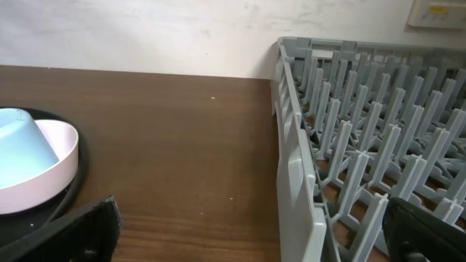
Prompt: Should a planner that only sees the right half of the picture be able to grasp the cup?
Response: no

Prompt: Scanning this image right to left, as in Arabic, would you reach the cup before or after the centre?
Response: after

